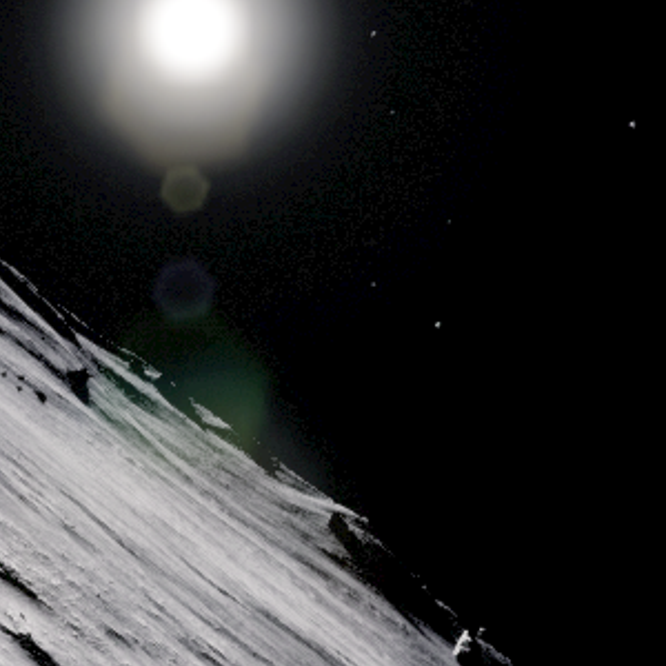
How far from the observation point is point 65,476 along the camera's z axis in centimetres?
1316

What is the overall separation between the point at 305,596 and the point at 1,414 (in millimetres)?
19939

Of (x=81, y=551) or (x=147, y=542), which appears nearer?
(x=81, y=551)

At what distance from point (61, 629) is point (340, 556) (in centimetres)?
8173

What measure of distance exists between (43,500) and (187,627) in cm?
240

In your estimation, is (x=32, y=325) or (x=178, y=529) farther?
(x=32, y=325)

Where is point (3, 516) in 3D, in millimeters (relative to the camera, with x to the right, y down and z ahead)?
(-3149, 1747, 6536)

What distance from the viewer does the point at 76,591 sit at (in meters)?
6.23

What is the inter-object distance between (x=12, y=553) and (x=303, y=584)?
1309 inches

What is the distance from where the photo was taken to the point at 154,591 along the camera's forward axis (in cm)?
951

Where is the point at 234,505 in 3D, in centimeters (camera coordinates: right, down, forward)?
(-942, 1509, 6550)

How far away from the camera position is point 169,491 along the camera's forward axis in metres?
28.8

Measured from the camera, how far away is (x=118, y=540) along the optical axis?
36.4 feet

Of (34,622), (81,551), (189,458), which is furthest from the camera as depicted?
(189,458)

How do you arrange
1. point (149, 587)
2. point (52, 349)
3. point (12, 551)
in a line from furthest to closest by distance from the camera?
1. point (52, 349)
2. point (149, 587)
3. point (12, 551)

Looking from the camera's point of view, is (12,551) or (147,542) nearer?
(12,551)

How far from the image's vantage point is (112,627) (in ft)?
20.1

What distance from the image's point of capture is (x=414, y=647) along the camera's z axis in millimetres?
61648

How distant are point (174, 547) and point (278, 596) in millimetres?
8285

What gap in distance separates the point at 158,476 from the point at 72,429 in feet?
29.8

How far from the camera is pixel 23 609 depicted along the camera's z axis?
4597 mm

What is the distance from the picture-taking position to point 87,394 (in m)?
49.0

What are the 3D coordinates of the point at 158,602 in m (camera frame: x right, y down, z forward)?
(-2.24, 3.31, 9.07)
